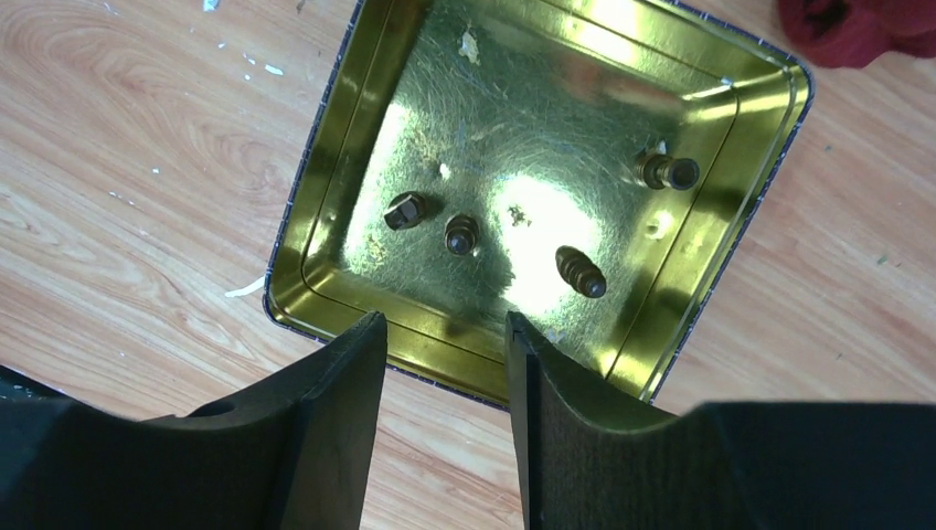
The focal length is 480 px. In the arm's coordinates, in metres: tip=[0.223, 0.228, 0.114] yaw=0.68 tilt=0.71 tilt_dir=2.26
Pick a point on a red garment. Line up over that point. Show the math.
Red garment: pixel (843, 32)
Spot straight below the gripper: (453, 271)
Offset right in the image ≈ 0.164 m
Offset up in the image ≈ 0.106 m
Image right, in the arm's axes = (cos(yaw), sin(yaw)) = (cos(0.68), sin(0.68)) = (0.778, 0.629)
Image up, in the arm's axes = (-sin(yaw), cos(yaw)) = (-0.629, 0.778)
Move = offset right * image right + offset up * image up = 0.164 * (0.778, 0.629) + 0.106 * (-0.629, 0.778) = (0.061, 0.186) m
Target = tip + move = (0.223, 0.228) + (0.061, 0.186) = (0.284, 0.414) m
Distance to move = sqrt(0.061^2 + 0.186^2) = 0.196 m
Lined up already (within 0.02 m)? 0.196 >= 0.02, so no
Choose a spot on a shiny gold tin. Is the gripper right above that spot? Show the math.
Shiny gold tin: pixel (504, 102)
Spot straight below the gripper: (453, 271)
Offset right in the image ≈ 0.025 m
Offset up in the image ≈ 0.082 m
Image right, in the arm's axes = (cos(yaw), sin(yaw)) = (cos(0.68), sin(0.68)) = (0.778, 0.629)
Image up, in the arm's axes = (-sin(yaw), cos(yaw)) = (-0.629, 0.778)
Move = offset right * image right + offset up * image up = 0.025 * (0.778, 0.629) + 0.082 * (-0.629, 0.778) = (-0.032, 0.080) m
Target = tip + move = (0.223, 0.228) + (-0.032, 0.080) = (0.191, 0.308) m
Distance to move = sqrt((-0.032)^2 + 0.080^2) = 0.086 m
Lined up (within 0.02 m)? 0.086 >= 0.02, so no
